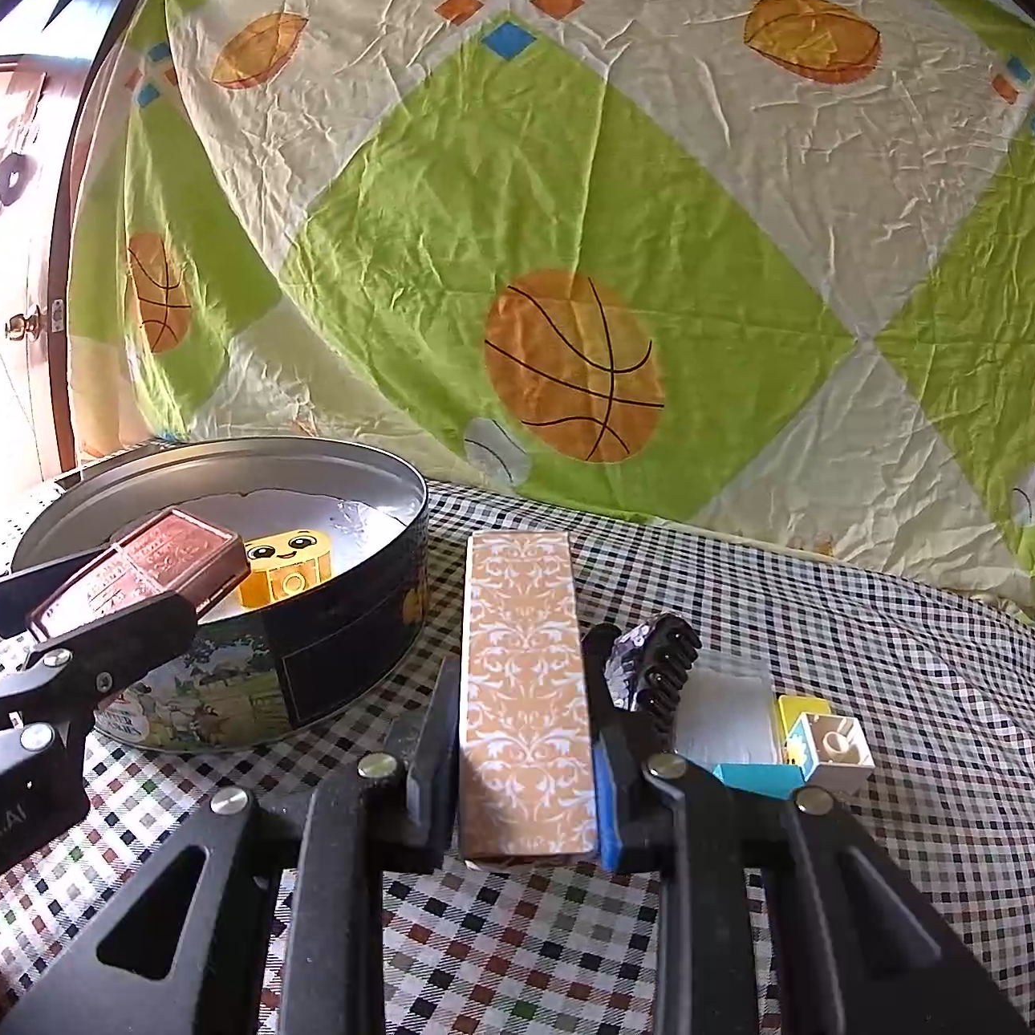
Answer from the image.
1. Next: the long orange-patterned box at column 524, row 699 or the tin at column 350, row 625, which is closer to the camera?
long orange-patterned box
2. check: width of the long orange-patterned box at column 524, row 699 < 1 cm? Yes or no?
No.
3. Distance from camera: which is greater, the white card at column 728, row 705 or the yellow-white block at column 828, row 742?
white card
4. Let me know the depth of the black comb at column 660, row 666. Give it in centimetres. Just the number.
20
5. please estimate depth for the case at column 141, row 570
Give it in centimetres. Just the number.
12
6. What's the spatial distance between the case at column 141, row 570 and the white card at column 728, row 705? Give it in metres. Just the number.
0.24
